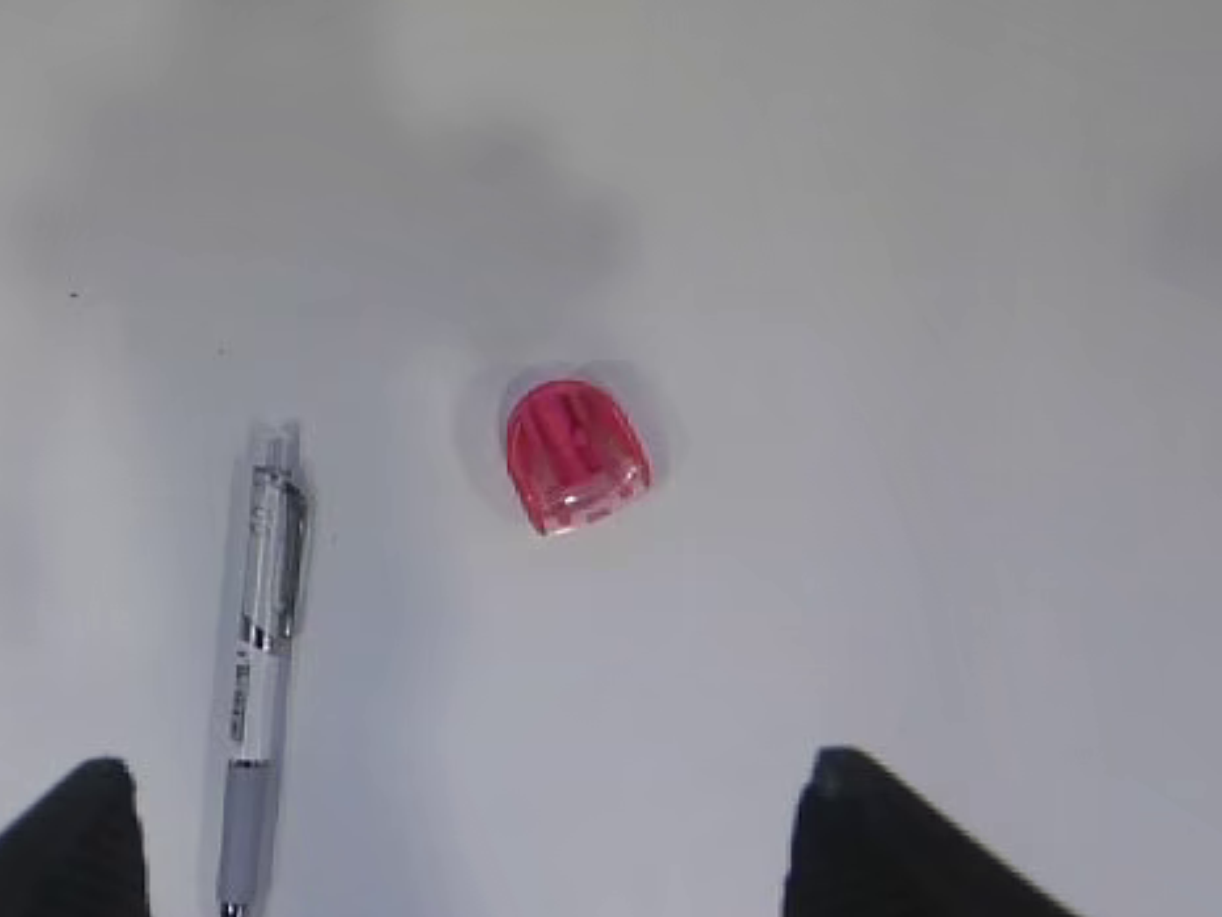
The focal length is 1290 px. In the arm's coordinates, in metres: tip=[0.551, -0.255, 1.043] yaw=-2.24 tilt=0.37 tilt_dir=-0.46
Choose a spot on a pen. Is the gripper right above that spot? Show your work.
Pen: pixel (274, 492)
Where the gripper would land: (511, 550)
Gap right in the picture: about -0.067 m
Gap up in the picture: about 0.017 m
Picture right, in the arm's axes = (cos(yaw), sin(yaw)) = (cos(-2.24), sin(-2.24)) = (-0.620, -0.784)
Picture up, in the arm's axes = (-sin(yaw), cos(yaw)) = (0.784, -0.620)
Move = gap right * picture right + gap up * picture up = -0.067 * (-0.620, -0.784) + 0.017 * (0.784, -0.620) = (0.055, 0.042) m
Goal = tip + move = (0.551, -0.255) + (0.055, 0.042) = (0.606, -0.213) m
Distance to move = sqrt(0.055^2 + 0.042^2) = 0.069 m
Lined up (within 0.02 m)? 0.069 >= 0.02, so no
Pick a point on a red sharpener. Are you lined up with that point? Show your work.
Red sharpener: pixel (579, 466)
Where the gripper would land: (511, 550)
Gap right in the picture: about 0.020 m
Gap up in the picture: about 0.025 m
Picture right, in the arm's axes = (cos(yaw), sin(yaw)) = (cos(-2.24), sin(-2.24)) = (-0.620, -0.784)
Picture up, in the arm's axes = (-sin(yaw), cos(yaw)) = (0.784, -0.620)
Move = gap right * picture right + gap up * picture up = 0.020 * (-0.620, -0.784) + 0.025 * (0.784, -0.620) = (0.007, -0.031) m
Goal = tip + move = (0.551, -0.255) + (0.007, -0.031) = (0.558, -0.286) m
Distance to move = sqrt(0.007^2 + (-0.031)^2) = 0.032 m
Lined up (within 0.02 m)? 0.032 >= 0.02, so no
